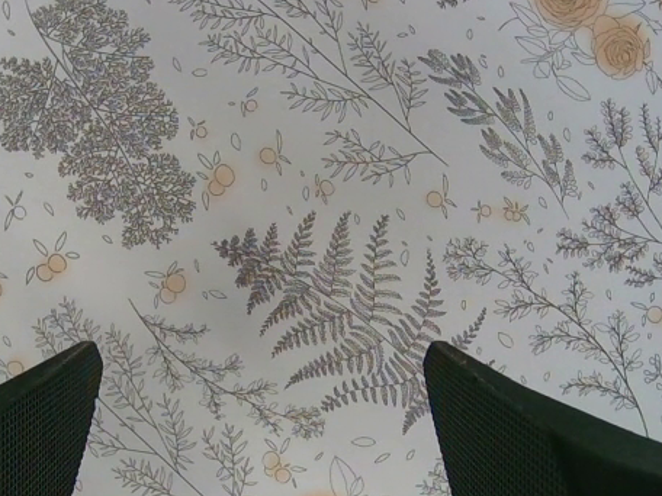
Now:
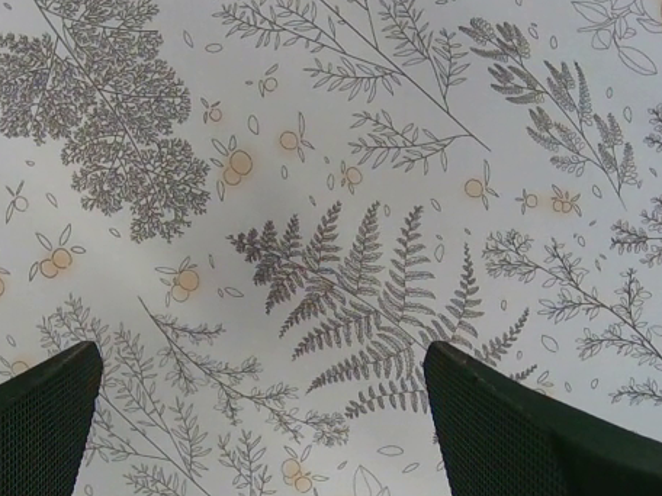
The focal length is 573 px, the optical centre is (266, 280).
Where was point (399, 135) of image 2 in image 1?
[367, 152]
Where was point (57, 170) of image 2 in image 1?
[54, 181]
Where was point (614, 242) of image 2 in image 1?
[560, 248]
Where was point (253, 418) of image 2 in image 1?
[235, 412]
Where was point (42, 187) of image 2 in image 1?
[40, 197]
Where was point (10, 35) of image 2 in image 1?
[13, 59]
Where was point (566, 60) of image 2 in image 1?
[512, 87]
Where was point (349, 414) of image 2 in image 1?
[324, 407]
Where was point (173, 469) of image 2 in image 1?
[160, 462]
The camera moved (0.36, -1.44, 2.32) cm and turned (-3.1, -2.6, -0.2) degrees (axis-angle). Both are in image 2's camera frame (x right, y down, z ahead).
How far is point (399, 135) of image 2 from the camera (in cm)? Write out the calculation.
In image 1: (367, 152)
Lens distortion: small
Without the rotation = (367, 152) rotated by (3.1, 2.6, 0.2) degrees = (396, 118)
Shift in y = 118 − 135 = -17 px
Pixels from centre = 118 − 280 = -162 px
Depth = (focal length × move down − pixels from centre × move ahead) / shift = (573 × (-1.44) − (-162) × 2.32) / (-17) = (-825.12 − (-375.84)) / (-17) = -449.28 / (-17) = 26.4 cm
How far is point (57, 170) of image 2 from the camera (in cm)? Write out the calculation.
In image 1: (54, 181)
Lens distortion: small
Without the rotation = (54, 181) rotated by (3.1, 2.6, 0.2) degrees = (81, 150)
Shift in x = 81 − 57 = 24 px
Pixels from centre = 81 − 266 = -185 px
Depth = (focal length × move right − pixels from centre × move ahead) / shift = (573 × 0.36 − (-185) × 2.32) / 24 = (206.28 − (-429.2)) / 24 = 635.48 / 24 = 26.5 cm
